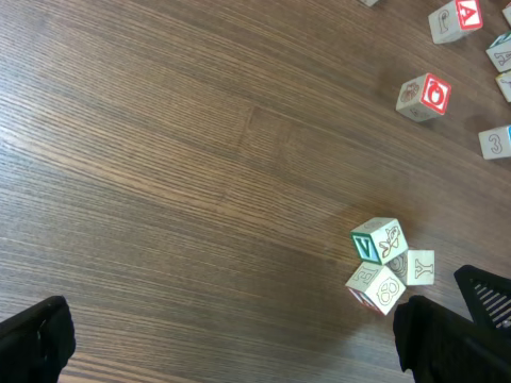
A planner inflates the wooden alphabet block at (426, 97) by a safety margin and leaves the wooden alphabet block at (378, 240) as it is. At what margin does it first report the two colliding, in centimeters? 10
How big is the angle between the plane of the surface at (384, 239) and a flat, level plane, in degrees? 1
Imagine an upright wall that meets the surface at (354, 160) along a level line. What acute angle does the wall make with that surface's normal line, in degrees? 0
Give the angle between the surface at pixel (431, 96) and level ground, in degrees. 1
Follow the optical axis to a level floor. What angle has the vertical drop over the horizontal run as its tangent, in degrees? 69
